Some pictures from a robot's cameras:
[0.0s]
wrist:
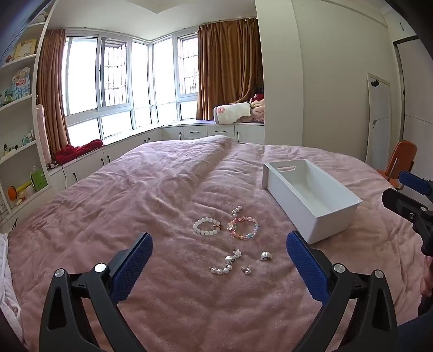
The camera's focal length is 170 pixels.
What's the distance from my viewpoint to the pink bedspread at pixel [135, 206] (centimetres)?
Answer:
45.0
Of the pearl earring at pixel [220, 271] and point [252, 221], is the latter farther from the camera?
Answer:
Yes.
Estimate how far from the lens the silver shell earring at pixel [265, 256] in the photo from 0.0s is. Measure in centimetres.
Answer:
32.4
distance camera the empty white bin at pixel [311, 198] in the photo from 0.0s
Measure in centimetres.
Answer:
50.4
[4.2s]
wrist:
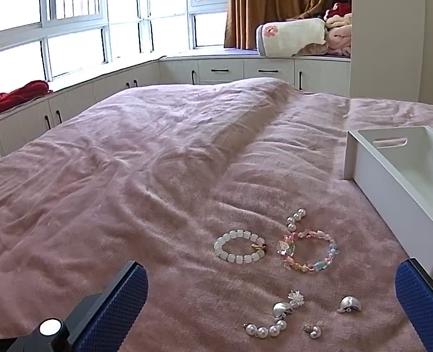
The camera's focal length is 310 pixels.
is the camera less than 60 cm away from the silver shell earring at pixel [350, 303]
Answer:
Yes.
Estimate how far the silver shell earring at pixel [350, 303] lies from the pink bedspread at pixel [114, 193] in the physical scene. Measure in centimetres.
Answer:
39.7
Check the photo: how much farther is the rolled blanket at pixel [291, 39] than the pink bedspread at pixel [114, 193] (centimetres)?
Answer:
123.3
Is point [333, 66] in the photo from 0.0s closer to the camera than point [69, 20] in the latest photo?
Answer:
Yes.
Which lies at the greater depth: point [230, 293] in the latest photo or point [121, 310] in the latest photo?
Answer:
point [230, 293] in the latest photo
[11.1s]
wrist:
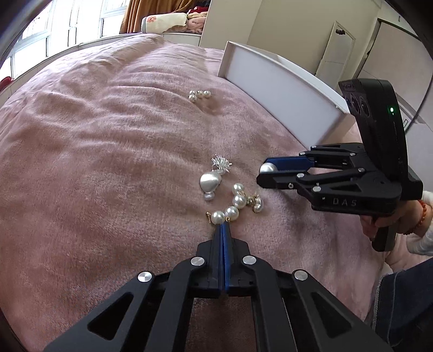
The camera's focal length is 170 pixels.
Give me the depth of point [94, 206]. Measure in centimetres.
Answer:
8.5
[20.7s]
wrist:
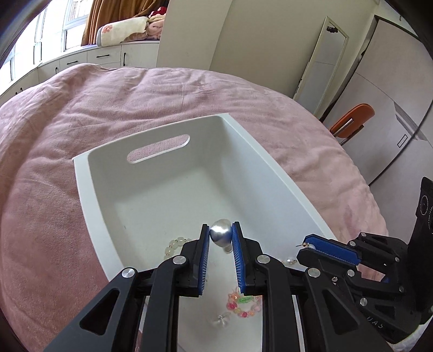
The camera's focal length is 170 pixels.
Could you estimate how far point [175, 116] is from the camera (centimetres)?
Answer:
32.4
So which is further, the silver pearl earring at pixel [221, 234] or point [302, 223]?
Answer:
point [302, 223]
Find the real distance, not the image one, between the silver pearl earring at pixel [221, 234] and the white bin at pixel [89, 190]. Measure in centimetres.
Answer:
10.7
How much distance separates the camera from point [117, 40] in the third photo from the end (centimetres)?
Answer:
263.5
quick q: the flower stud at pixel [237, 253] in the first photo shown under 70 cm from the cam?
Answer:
Yes.
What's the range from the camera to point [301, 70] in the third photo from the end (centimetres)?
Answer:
181.9
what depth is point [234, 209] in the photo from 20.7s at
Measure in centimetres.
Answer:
23.5
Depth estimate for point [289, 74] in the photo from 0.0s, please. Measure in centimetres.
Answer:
116.3
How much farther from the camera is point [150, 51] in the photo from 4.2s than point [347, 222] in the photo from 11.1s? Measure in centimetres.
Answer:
279.6
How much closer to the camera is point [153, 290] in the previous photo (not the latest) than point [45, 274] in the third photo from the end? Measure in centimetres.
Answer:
28.6
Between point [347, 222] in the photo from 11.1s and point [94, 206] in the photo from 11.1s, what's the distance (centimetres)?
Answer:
28.0
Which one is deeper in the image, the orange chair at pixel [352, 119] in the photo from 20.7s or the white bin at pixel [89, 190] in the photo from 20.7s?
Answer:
orange chair
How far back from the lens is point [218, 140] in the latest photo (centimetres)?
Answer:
20.7
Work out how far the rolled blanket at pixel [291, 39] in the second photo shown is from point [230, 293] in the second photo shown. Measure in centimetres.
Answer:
177.3
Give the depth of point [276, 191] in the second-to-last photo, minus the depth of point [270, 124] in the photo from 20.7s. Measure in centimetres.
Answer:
-24.2
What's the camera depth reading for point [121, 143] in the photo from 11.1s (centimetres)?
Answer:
12.2
